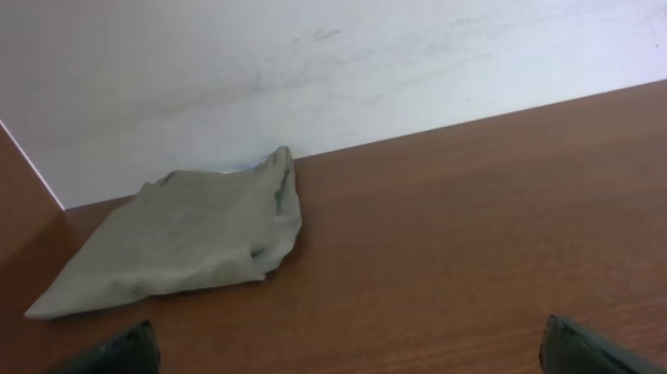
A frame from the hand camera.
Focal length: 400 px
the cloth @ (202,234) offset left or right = Left by 162 millimetres
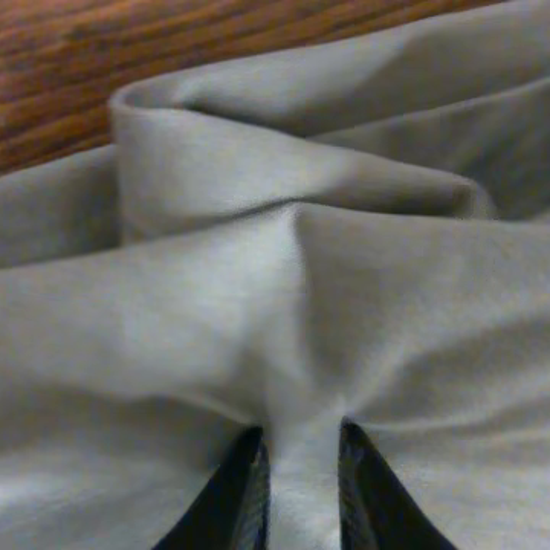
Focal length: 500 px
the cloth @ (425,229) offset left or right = Right by 27 millimetres
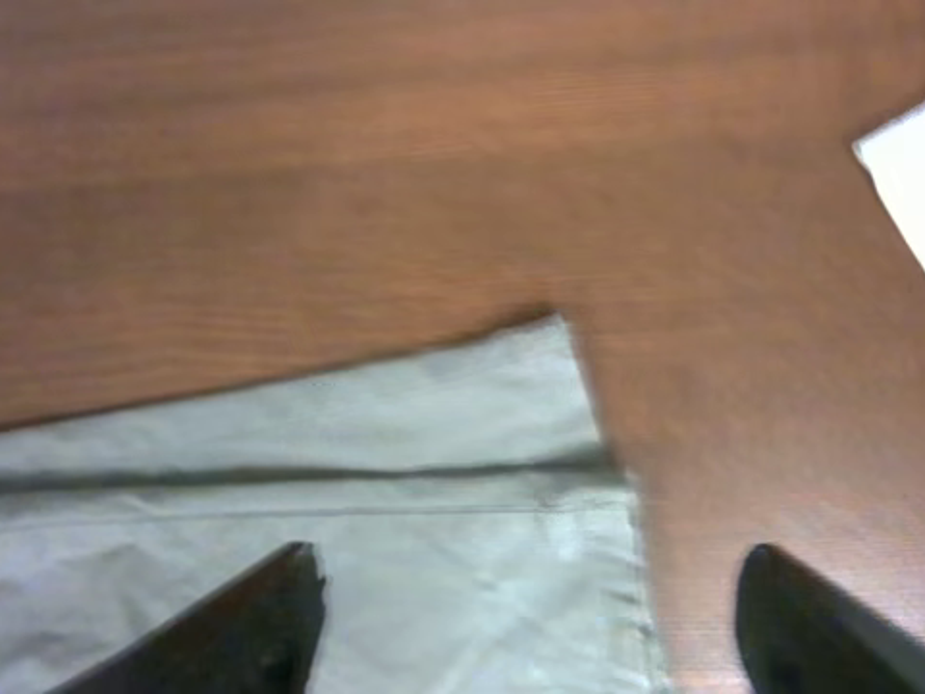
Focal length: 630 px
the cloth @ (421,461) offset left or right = Left by 50 millimetres
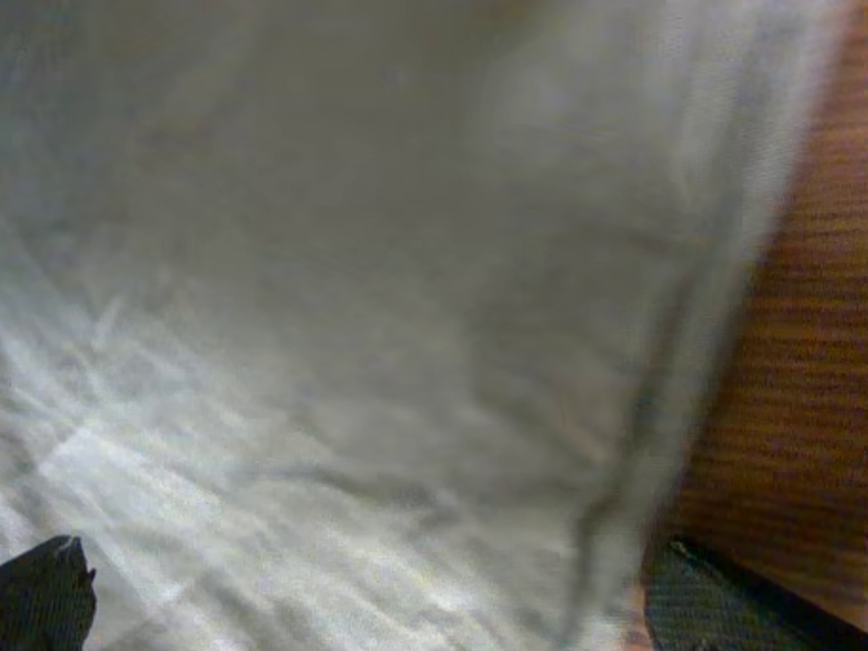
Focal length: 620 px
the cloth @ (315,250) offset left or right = Left by 12 millimetres
